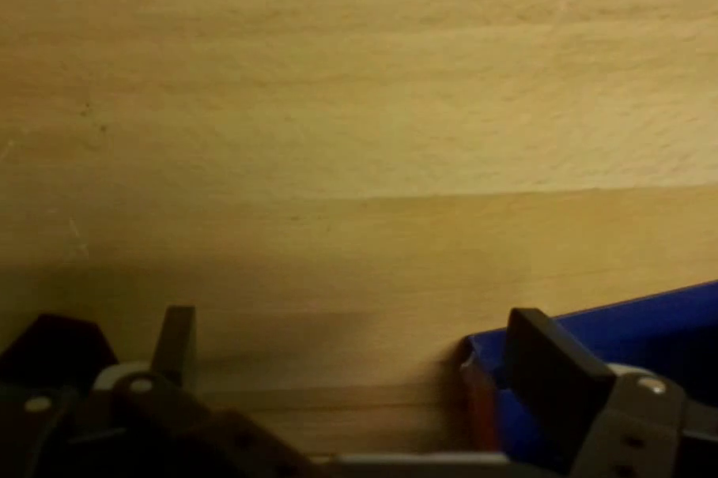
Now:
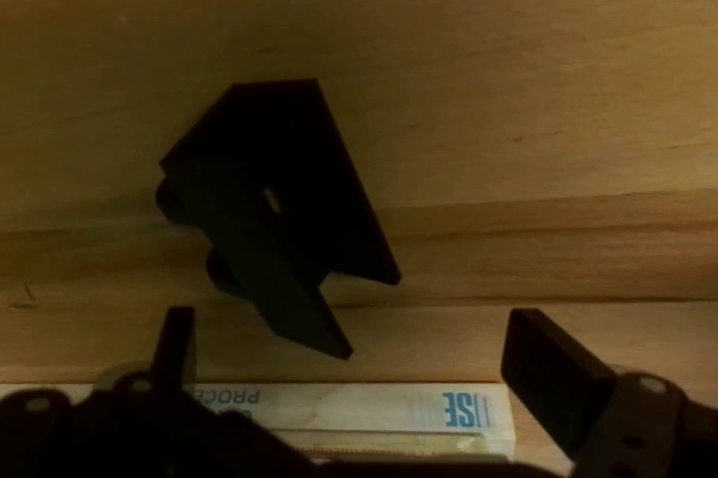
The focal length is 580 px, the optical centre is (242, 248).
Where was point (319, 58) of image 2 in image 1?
[105, 300]
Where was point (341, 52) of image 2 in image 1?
[119, 298]
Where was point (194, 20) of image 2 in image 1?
[16, 272]
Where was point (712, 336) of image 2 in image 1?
hidden
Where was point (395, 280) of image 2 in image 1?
hidden
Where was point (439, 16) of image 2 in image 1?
[180, 283]
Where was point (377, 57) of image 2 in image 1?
[143, 302]
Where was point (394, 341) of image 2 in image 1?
out of view
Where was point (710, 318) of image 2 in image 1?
hidden
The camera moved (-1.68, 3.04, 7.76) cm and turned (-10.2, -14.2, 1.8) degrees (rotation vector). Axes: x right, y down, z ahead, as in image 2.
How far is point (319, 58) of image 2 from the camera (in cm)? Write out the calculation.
Match in image 1: (105, 300)
Lens distortion: small
With the camera's turn undone = (105, 300) rotated by (10.2, 14.2, -1.8) degrees = (252, 198)
Shift in y = 198 - 58 = 140 px
Pixels from centre = 198 - 248 = -50 px
Depth = (focal length * move down - pixels from centre * move ahead) / shift = (580 * 3.04 - (-50) * 7.76) / 140 = (1763.2 - (-388)) / 140 = 2151.2 / 140 = 15.4 cm
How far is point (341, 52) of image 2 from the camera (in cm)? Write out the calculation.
Match in image 1: (119, 298)
Lens distortion: small
With the camera's turn undone = (119, 298) rotated by (10.2, 14.2, -1.8) degrees = (265, 196)
Shift in y = 196 - 52 = 144 px
Pixels from centre = 196 - 248 = -52 px
Depth = (focal length * move down - pixels from centre * move ahead) / shift = (580 * 3.04 - (-52) * 7.76) / 144 = (1763.2 - (-403.52)) / 144 = 2166.72 / 144 = 15.0 cm
